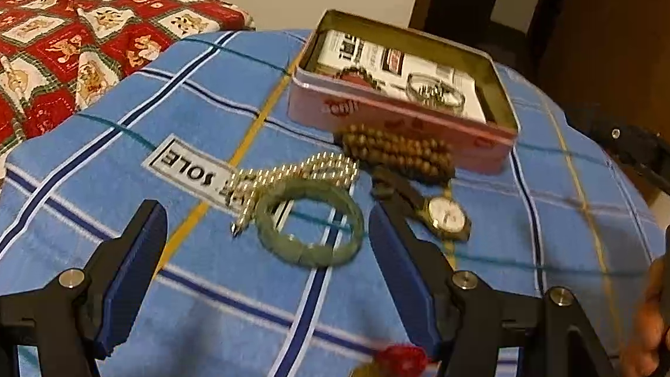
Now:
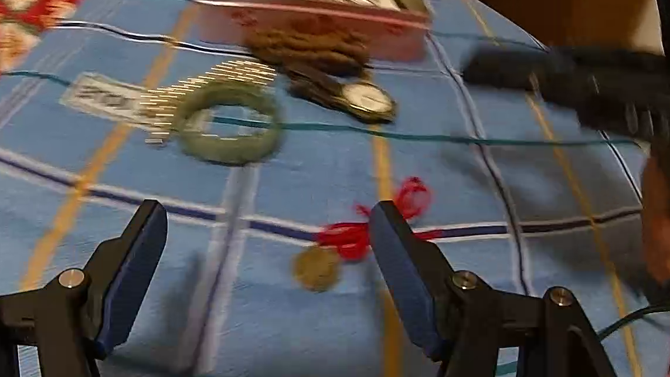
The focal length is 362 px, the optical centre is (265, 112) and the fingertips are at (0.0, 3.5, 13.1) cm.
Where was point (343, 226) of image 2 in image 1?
[405, 347]
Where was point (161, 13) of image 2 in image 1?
[253, 81]
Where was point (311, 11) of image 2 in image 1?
[404, 112]
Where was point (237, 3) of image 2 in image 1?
[334, 91]
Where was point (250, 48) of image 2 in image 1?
[339, 141]
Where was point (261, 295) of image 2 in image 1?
out of view
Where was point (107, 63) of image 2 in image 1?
[193, 128]
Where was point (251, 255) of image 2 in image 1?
[312, 364]
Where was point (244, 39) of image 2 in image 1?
[335, 131]
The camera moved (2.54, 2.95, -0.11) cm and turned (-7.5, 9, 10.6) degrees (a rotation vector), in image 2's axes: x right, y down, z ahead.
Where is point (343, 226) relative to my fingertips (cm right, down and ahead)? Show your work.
Match in image 1: (405, 347)
Lens distortion: too large to triangulate
Estimated depth ≈ 17.1 cm
Right of the camera ≈ 3.9 cm
Down from the camera ≈ 5.7 cm
Offset = (right, down, depth) - fingertips = (3.9, 5.7, 17.1) - (0.0, 3.5, 13.1) = (3.9, 2.2, 4.0) cm
Between the fingers? no
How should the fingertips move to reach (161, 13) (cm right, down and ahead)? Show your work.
Match in image 1: (253, 81)
Lens distortion: too large to triangulate
Estimated depth ≈ 32.3 cm
Right of the camera ≈ -9.9 cm
Down from the camera ≈ -9.4 cm
Offset = (right, down, depth) - fingertips = (-9.9, -9.4, 32.3) - (0.0, 3.5, 13.1) = (-9.9, -12.9, 19.2) cm
Between the fingers? no
